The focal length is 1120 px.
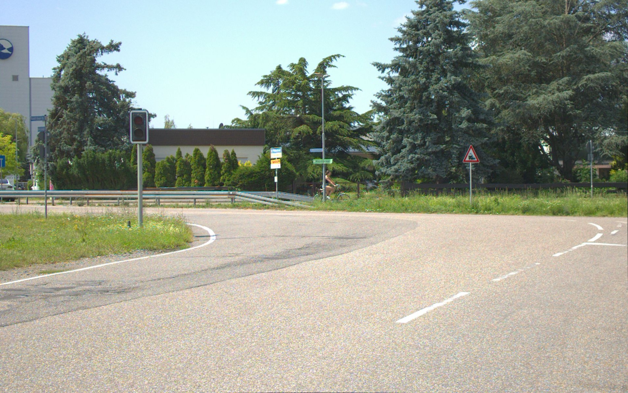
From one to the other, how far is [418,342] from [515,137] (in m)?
66.2

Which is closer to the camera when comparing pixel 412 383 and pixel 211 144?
pixel 412 383

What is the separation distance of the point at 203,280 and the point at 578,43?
5886 centimetres

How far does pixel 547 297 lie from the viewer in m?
13.6

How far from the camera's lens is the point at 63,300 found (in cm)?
1279

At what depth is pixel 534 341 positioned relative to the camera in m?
10.2

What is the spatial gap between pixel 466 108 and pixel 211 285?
51515 millimetres

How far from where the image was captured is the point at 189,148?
65674 mm

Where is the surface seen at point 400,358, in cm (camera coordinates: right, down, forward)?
(72, 135, 919)

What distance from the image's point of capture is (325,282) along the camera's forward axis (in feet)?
49.2

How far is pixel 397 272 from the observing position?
53.4 ft

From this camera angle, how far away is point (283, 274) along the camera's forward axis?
52.1 ft

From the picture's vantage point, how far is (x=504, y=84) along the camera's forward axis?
71933 mm

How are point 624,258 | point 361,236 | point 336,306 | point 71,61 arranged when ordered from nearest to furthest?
point 336,306
point 624,258
point 361,236
point 71,61

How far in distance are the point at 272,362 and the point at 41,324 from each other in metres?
3.02

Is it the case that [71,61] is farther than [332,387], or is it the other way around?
[71,61]

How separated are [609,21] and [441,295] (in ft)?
211

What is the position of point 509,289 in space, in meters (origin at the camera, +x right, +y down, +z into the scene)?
(2.55, 1.24, 14.42)

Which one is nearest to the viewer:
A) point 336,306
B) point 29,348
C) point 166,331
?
point 29,348

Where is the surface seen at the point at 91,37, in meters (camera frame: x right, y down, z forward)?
(-13.91, -9.72, 70.80)

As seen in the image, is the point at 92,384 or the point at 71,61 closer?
the point at 92,384

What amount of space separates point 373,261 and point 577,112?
58.2m

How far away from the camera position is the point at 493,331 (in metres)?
10.7
